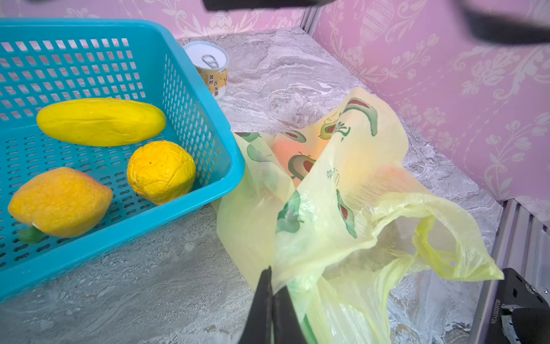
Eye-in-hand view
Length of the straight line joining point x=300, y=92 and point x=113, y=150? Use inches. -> ~14.5 inches
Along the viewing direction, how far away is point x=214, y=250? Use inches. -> ~9.3 inches
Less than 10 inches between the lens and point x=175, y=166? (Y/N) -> Y
